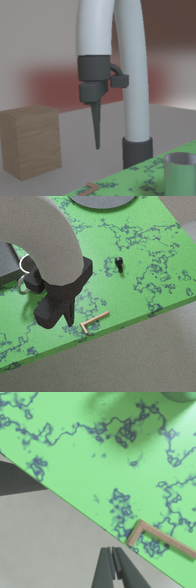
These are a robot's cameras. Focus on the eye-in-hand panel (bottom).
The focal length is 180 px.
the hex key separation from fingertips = 9.1 cm.
